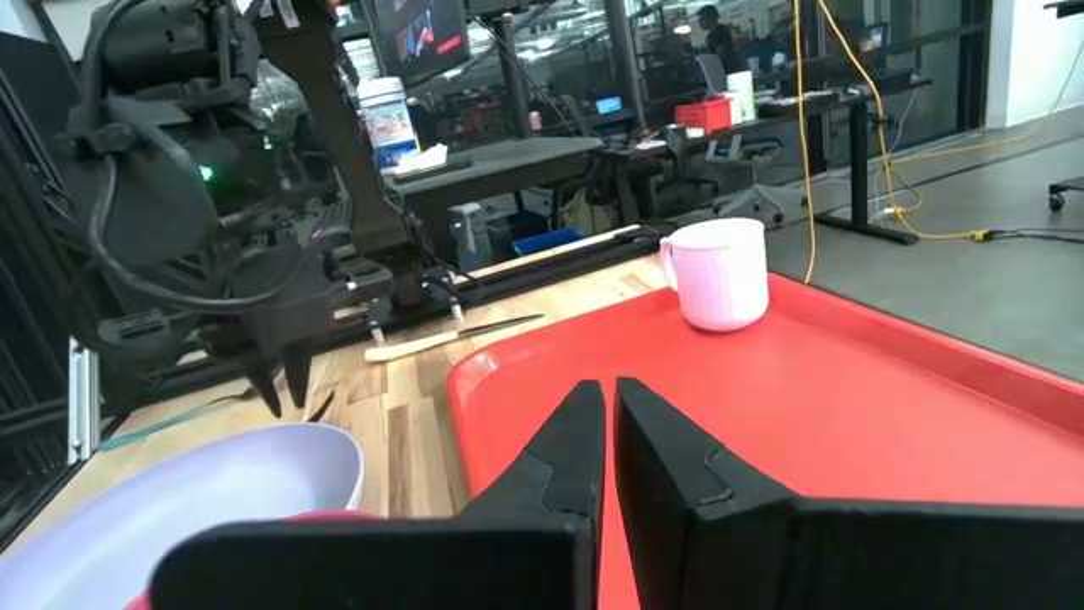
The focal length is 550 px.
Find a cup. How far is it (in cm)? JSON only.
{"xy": [713, 255], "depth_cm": 48.9}
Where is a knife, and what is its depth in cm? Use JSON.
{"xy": [390, 353], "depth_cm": 66.9}
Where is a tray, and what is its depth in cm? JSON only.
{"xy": [868, 407], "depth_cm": 37.9}
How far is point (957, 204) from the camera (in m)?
3.467
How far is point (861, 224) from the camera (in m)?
3.356
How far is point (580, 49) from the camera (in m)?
3.975
